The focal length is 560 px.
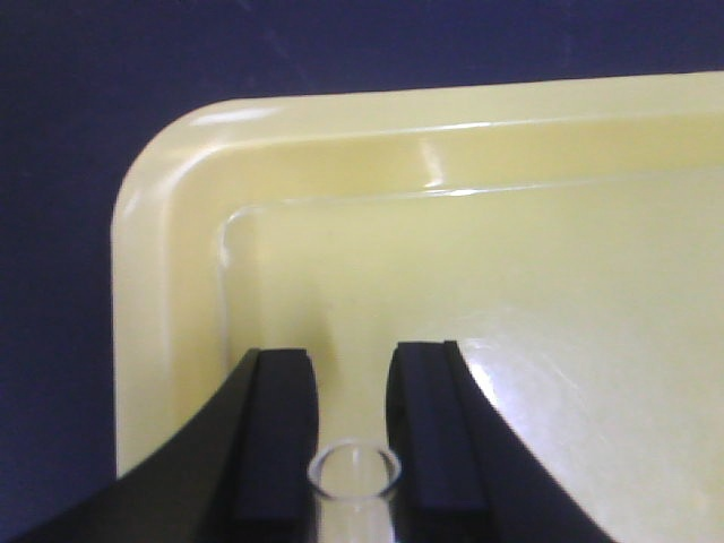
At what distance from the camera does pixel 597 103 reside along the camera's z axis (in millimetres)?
180

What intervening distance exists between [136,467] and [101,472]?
4.44 inches

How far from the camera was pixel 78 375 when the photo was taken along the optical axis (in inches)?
6.91

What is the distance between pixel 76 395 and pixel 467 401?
133 mm

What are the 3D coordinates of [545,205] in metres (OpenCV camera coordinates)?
(0.072, -0.016, 0.205)

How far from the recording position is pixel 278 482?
7.6cm

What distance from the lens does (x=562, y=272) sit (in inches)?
7.94

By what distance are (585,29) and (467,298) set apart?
119mm

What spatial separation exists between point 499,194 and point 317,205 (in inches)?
2.63

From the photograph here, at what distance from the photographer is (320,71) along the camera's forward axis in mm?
206

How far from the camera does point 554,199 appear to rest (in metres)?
0.205

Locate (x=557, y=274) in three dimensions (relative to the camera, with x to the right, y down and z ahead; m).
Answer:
(0.075, 0.009, 0.201)

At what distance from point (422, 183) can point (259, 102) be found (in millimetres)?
64

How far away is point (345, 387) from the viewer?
0.607 ft

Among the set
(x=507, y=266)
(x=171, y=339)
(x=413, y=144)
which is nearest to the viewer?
(x=171, y=339)

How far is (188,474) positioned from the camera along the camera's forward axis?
7.2 cm

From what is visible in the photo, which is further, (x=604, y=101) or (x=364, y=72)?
(x=364, y=72)

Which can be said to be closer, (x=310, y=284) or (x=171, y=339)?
(x=171, y=339)

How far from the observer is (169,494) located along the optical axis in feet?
0.220

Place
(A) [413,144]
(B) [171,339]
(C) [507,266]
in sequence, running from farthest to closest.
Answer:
(C) [507,266] → (A) [413,144] → (B) [171,339]

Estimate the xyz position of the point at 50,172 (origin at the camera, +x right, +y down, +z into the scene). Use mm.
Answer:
(-101, -25, 189)

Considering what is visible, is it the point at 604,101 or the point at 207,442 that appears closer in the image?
the point at 207,442

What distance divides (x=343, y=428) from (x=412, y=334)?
0.039m
